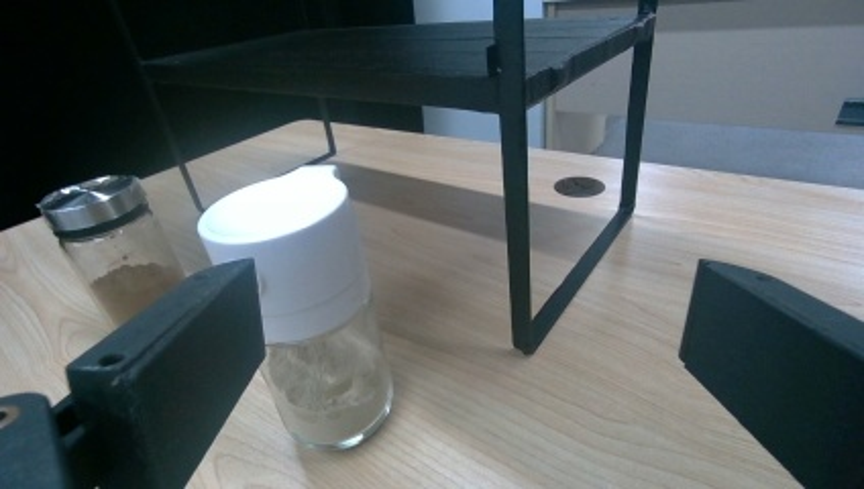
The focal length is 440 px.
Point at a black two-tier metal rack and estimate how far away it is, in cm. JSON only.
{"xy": [520, 204], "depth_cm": 23.6}
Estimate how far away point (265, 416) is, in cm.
27.7
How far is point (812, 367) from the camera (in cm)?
6.5
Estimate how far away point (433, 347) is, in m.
0.31
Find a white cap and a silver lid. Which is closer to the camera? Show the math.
White cap: at (310, 327), depth ≈ 19.7 cm
Silver lid: at (94, 204), depth ≈ 29.3 cm
Depths: 19.7 < 29.3
Closer to the camera: white cap
